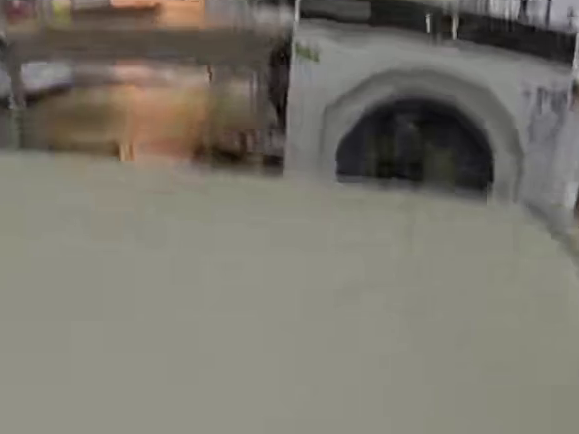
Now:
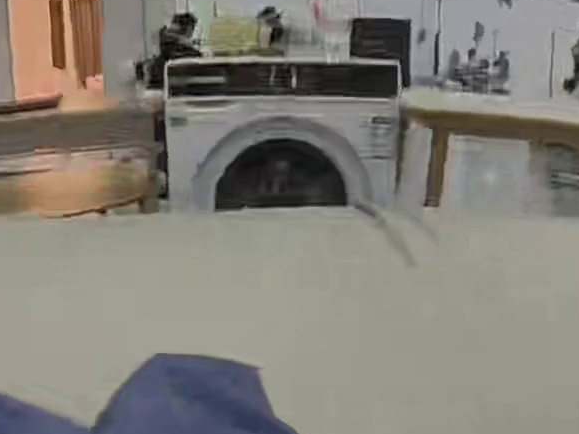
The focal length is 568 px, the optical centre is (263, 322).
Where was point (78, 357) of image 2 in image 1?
[155, 432]
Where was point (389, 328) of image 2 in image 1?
[576, 433]
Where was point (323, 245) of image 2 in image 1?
[478, 262]
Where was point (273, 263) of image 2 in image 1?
[420, 285]
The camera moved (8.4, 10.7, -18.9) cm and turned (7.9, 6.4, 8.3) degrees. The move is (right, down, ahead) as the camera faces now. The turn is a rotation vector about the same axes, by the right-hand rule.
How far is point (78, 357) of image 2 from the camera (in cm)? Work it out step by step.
In image 1: (155, 432)
Lens distortion: too large to triangulate
Depth by eye: about 55.3 cm
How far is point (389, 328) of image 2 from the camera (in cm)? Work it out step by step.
In image 1: (576, 433)
Lens distortion: too large to triangulate
Depth by eye: about 61.7 cm
